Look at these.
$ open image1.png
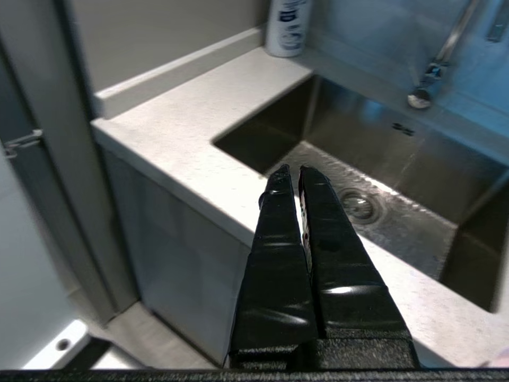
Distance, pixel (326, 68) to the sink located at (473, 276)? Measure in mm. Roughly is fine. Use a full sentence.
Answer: The sink located at (473, 276) lies at a distance from pixel (326, 68) of about 558 millimetres.
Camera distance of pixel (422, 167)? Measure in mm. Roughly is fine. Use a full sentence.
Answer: The estimated depth of pixel (422, 167) from the camera is 796 millimetres.
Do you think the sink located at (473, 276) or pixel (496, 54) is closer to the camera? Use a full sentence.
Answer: The nearer to the camera, of the sink located at (473, 276) and pixel (496, 54), is the sink located at (473, 276).
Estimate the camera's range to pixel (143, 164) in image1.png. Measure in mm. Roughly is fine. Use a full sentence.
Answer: Pixel (143, 164) in image1.png sits 561 millimetres from the camera.
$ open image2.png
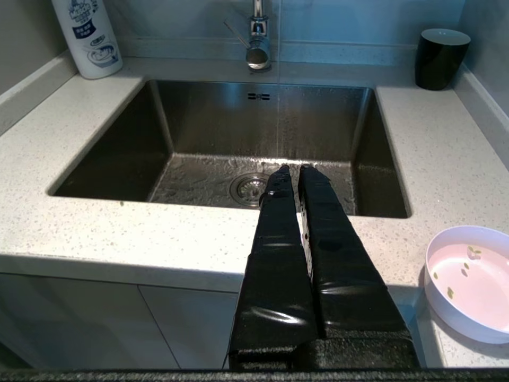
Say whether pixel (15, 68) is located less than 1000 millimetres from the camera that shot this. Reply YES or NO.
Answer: YES
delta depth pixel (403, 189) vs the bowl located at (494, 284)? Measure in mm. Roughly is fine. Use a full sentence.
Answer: Measured from the camera, pixel (403, 189) sits behind the bowl located at (494, 284) by 140 millimetres.
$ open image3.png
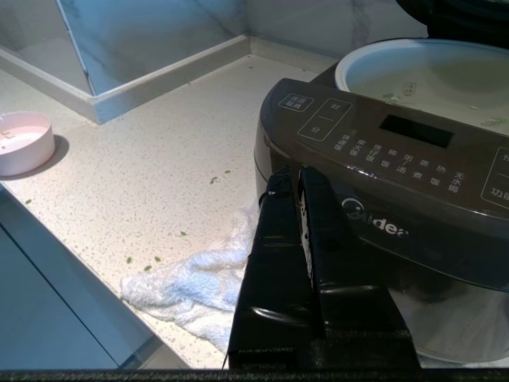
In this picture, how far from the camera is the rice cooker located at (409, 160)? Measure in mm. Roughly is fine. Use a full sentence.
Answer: The camera is separated from the rice cooker located at (409, 160) by 190 millimetres.
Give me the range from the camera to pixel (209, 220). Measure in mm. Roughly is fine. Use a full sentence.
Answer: Relative to the camera, pixel (209, 220) sits at a depth of 433 millimetres.
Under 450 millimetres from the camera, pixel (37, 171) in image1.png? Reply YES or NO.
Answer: NO
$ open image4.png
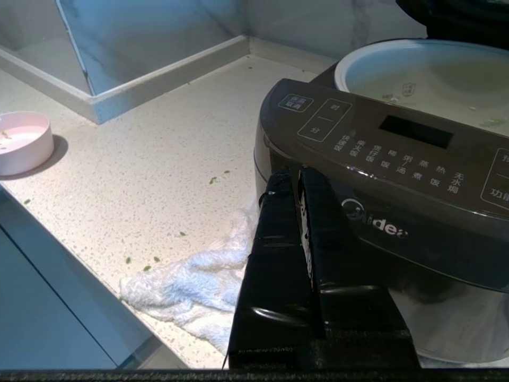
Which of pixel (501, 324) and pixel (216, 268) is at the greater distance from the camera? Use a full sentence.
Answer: Of pixel (501, 324) and pixel (216, 268), the more distant from the viewpoint is pixel (216, 268).
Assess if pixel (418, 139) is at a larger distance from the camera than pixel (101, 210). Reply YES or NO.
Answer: NO
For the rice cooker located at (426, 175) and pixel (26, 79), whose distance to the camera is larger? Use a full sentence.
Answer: Depth comparison of the rice cooker located at (426, 175) and pixel (26, 79): the farther is pixel (26, 79).
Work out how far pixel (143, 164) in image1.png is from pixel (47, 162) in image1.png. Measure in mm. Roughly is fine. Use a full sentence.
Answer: From pixel (143, 164) in image1.png to pixel (47, 162) in image1.png it is 241 millimetres.
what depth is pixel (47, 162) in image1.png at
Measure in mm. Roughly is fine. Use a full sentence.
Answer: As far as I can tell, pixel (47, 162) in image1.png is 670 millimetres from the camera.
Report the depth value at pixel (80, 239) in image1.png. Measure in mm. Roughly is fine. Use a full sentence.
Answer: Looking through the camera, pixel (80, 239) in image1.png is about 865 millimetres away.
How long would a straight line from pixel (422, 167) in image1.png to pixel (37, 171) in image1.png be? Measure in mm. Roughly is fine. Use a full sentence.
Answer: The straight-line distance between pixel (422, 167) in image1.png and pixel (37, 171) in image1.png is 817 millimetres.
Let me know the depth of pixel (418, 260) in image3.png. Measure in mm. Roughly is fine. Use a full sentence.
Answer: Pixel (418, 260) in image3.png is at a depth of 184 millimetres.
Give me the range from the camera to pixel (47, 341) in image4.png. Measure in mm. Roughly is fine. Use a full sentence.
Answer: In camera coordinates, pixel (47, 341) in image4.png has a depth of 776 millimetres.
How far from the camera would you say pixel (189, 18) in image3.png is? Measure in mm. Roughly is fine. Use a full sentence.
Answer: The picture puts pixel (189, 18) in image3.png at a depth of 685 millimetres.
